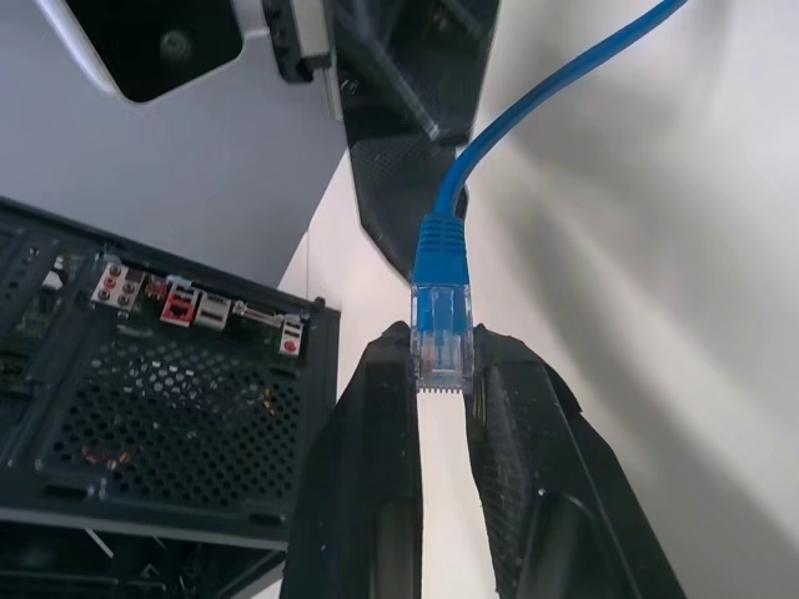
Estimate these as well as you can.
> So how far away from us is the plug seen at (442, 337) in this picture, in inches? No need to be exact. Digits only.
3
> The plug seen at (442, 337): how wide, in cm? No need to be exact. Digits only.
1
